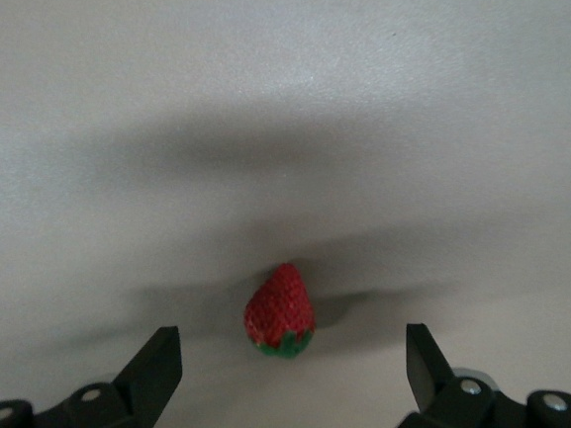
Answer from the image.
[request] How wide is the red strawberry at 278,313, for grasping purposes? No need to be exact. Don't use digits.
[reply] three centimetres
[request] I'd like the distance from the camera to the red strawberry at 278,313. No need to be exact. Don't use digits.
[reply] sixteen centimetres
